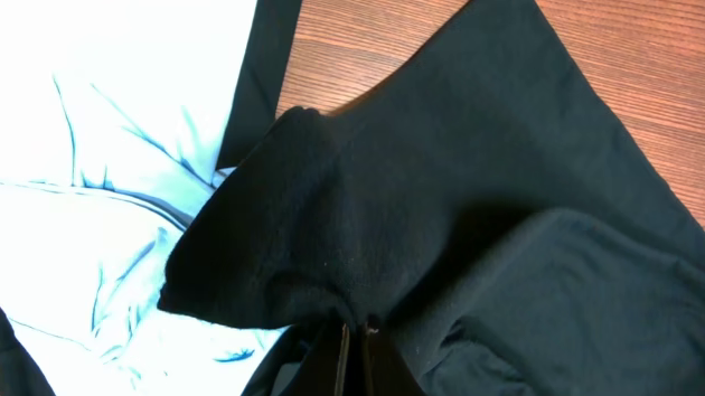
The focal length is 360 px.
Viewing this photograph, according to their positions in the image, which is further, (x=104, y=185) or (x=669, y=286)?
(x=669, y=286)

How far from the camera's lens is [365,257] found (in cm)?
35.4

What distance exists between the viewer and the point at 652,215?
0.400 m

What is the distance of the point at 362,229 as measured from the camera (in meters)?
0.351

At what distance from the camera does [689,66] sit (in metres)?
0.389

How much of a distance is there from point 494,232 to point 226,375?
0.303 metres

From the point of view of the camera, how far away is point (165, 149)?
1.057 ft

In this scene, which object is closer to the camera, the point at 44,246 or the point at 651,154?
the point at 44,246

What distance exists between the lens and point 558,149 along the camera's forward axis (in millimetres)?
382

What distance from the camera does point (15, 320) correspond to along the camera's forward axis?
1.054 ft

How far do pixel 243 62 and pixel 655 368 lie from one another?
1.834 feet

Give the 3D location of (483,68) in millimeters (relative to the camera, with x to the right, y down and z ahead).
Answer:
(133, -131, 366)

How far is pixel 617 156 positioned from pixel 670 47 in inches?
5.05

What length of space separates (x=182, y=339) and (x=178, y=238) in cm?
9.5

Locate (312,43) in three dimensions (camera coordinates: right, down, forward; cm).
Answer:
(-3.8, -14.8, 34.8)

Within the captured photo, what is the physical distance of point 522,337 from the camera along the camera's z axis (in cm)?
39.1

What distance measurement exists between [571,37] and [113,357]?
546mm

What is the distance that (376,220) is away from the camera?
0.356 m

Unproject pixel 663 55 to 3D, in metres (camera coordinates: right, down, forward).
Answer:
(0.334, -0.153, 0.385)

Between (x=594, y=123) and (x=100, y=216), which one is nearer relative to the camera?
(x=100, y=216)

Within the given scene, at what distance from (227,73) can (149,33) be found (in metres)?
0.074
